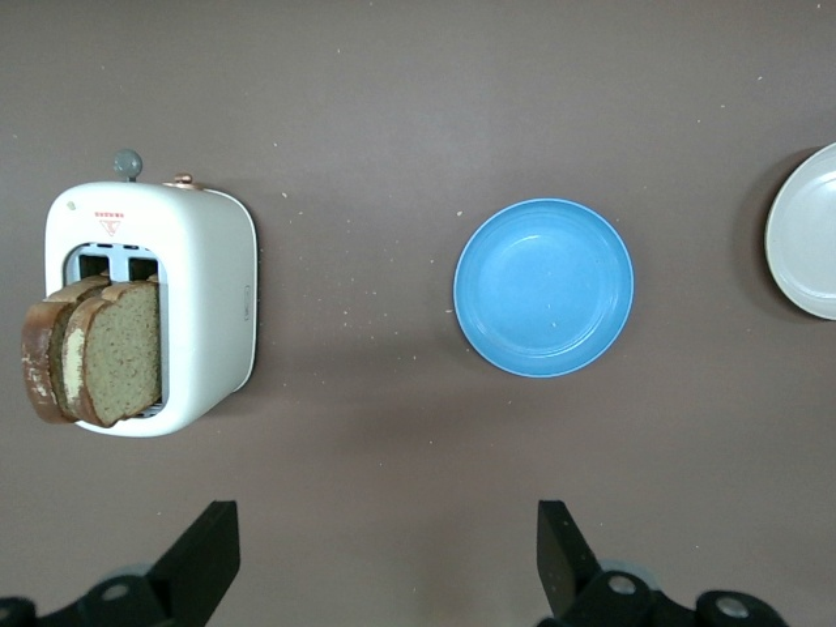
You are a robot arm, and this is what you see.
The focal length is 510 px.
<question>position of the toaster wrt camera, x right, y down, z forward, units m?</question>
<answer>(-0.202, -0.073, 0.421)</answer>
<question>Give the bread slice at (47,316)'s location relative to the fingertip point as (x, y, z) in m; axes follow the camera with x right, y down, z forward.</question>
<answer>(-0.263, -0.064, 0.201)</answer>
